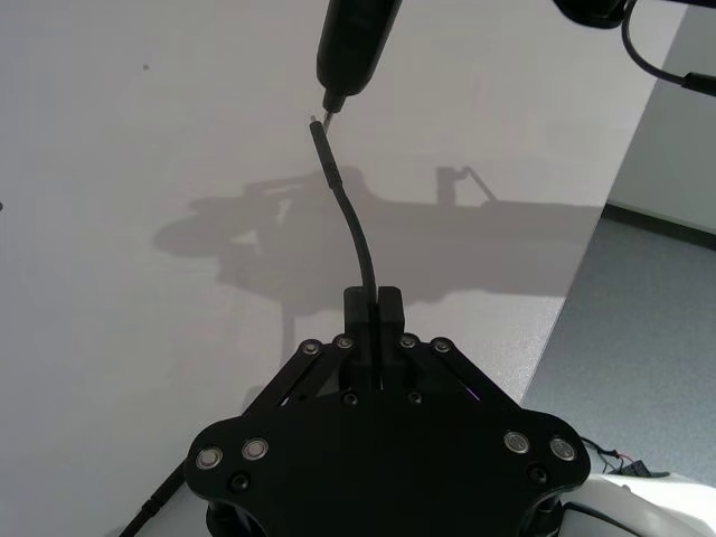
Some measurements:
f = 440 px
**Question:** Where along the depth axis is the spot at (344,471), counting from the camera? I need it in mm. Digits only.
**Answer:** 94

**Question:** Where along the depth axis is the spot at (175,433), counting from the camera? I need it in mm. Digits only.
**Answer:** 201

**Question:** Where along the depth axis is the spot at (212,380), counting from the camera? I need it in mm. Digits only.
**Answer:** 213

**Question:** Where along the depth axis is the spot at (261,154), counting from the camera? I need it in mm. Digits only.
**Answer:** 286

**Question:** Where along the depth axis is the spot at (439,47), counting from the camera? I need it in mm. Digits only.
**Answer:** 342

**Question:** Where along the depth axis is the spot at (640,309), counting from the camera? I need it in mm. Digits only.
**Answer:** 1098

